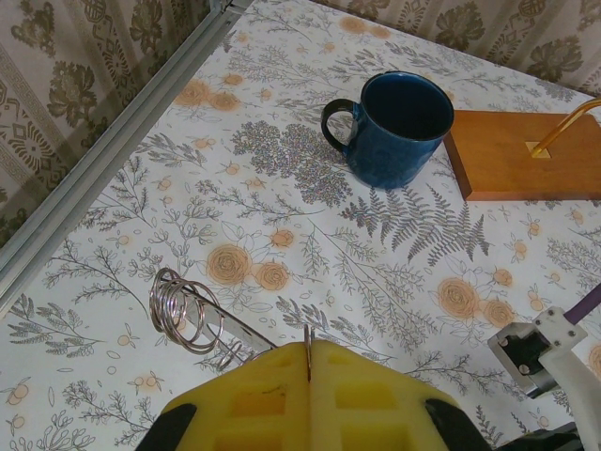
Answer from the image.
Operator: Which one is closer up, pixel 233,340 or pixel 512,200?
Robot: Pixel 233,340.
Operator: Would you say pixel 331,280 is behind pixel 134,401, depth-wise, from the camera's view? Answer yes or no.
Robot: Yes.
Operator: Is pixel 60,258 or is pixel 75,101 the farther one from the camera?
Robot: Pixel 75,101.
Operator: Camera-to-pixel 540,16 range?
Robot: Approx. 47.8 centimeters.
Operator: What's the spatial distance between pixel 512,200 and pixel 134,401?
Robot: Approx. 41.7 centimeters.
